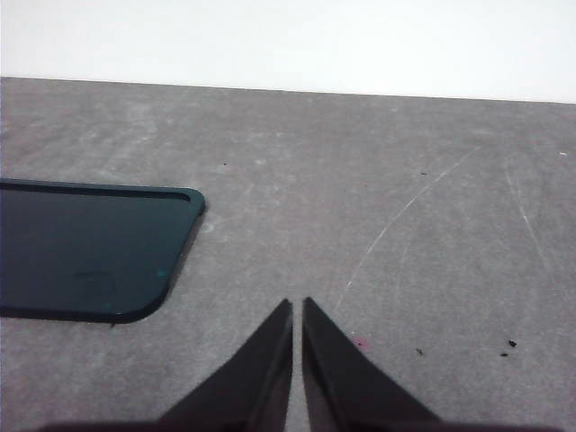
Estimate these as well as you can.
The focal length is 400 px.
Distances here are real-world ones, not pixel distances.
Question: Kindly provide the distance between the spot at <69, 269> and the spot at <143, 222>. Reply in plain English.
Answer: As the crow flies, the spot at <69, 269> to the spot at <143, 222> is 0.070 m.

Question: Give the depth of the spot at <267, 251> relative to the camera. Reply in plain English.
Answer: The camera's distance to the spot at <267, 251> comes out to 0.327 m.

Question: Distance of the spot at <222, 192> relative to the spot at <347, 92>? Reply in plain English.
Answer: The distance of the spot at <347, 92> from the spot at <222, 192> is about 0.369 m.

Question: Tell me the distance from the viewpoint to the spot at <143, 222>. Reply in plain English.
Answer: Along the camera's viewing axis, the spot at <143, 222> is 0.350 m out.

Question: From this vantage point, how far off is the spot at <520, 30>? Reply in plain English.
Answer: The z-distance from the camera to the spot at <520, 30> is 0.617 m.

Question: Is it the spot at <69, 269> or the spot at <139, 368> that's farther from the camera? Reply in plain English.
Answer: From the camera's viewpoint, the farther of the spot at <69, 269> and the spot at <139, 368> is the spot at <69, 269>.

